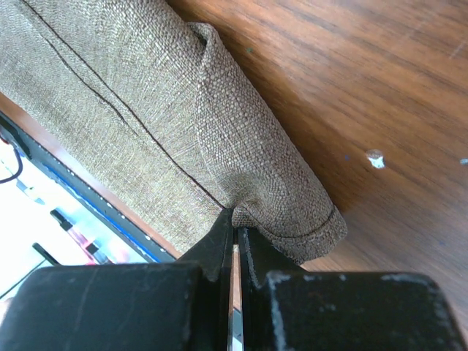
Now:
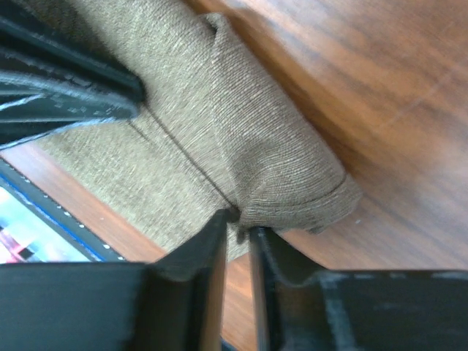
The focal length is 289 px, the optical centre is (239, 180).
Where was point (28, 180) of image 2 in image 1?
[72, 172]
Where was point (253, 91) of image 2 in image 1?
moved
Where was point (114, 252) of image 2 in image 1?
[155, 244]
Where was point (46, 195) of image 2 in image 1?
[89, 187]
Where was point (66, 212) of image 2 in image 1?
[107, 203]
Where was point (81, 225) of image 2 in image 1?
[122, 216]
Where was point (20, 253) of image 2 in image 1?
[87, 248]
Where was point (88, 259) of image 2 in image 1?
[136, 252]
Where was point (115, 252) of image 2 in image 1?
[157, 244]
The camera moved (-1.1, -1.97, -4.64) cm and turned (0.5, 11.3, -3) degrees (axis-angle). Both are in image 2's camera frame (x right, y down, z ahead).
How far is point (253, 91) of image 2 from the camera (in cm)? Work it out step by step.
In image 1: it moved, so can't triangulate
Depth by eye ≈ 9.7 cm
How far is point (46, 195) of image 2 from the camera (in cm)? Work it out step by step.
In image 1: (89, 187)
Lens distortion: small
Without the rotation = (89, 187) rotated by (-0.5, -11.3, 3) degrees = (7, 180)
Disparity in x = 7 − 46 = -39 px
Pixels from centre = 7 − 239 = -232 px
Depth = (focal length × move right − pixels from centre × move ahead) ÷ disparity = (289 × (-1.1) − (-232) × (-4.64)) ÷ (-39) = (-317.9 − 1076.48) ÷ (-39) = -1394.38 ÷ (-39) = 35.8 cm
